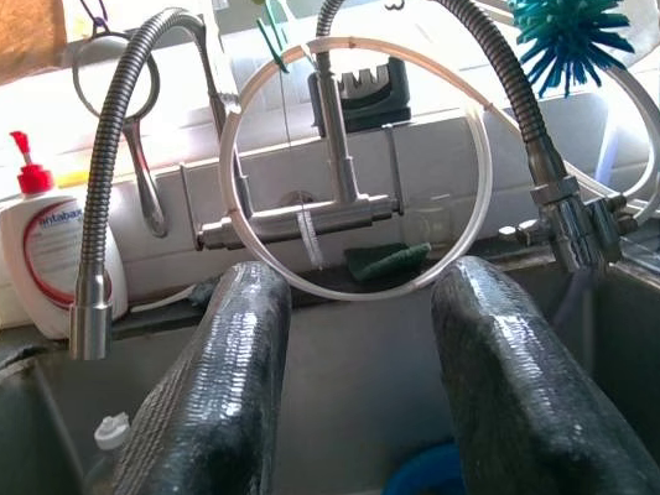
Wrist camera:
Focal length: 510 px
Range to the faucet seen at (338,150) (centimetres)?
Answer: 42.3 centimetres.
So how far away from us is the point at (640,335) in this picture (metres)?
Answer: 0.361 metres.
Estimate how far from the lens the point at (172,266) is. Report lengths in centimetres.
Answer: 48.5 centimetres.
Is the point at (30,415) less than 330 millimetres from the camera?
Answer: No.
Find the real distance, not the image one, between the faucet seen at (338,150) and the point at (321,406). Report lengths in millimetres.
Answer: 237 millimetres.
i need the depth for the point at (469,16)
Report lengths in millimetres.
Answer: 285 millimetres.
